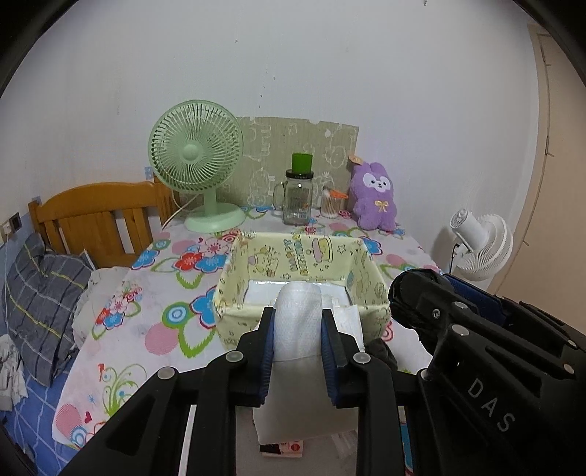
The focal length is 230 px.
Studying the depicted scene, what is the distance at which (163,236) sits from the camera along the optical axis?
505mm

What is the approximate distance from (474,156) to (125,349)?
1.195 meters

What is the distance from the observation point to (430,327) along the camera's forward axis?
0.369ft

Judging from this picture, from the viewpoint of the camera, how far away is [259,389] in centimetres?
6.5

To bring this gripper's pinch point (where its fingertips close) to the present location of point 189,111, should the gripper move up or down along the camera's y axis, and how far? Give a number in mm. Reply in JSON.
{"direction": "up", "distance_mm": 323}

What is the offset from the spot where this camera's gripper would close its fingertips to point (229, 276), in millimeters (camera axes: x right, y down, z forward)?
(-79, -10, 130)

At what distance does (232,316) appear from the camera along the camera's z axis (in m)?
0.212

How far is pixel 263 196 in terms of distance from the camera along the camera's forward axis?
0.692 metres

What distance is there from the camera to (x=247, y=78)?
0.484m

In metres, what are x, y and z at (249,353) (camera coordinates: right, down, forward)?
(-0.018, 0.038, 0.081)

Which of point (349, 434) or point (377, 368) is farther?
point (349, 434)

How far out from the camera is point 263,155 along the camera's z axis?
24.51 inches

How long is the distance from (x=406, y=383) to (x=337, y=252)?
0.293 meters

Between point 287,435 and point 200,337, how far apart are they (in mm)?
229

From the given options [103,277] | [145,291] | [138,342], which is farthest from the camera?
[103,277]

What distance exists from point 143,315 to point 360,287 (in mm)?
343

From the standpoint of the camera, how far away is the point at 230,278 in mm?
262

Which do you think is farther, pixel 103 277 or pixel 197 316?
pixel 103 277

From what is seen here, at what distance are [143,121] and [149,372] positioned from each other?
70.2 cm

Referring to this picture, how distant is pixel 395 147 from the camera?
2.067ft

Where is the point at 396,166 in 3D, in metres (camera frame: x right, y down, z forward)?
(0.343, -0.302, 0.667)

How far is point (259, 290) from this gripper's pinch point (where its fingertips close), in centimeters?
23.6

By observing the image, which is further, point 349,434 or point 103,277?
point 103,277

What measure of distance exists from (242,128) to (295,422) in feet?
2.227

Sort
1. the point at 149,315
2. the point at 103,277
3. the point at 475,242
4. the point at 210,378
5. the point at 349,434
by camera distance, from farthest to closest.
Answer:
1. the point at 475,242
2. the point at 103,277
3. the point at 149,315
4. the point at 349,434
5. the point at 210,378

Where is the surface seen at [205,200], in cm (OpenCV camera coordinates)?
(-23.9, -14.8, 55.3)

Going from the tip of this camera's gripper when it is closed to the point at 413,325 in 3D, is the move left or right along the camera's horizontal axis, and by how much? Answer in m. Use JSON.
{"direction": "right", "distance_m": 0.074}
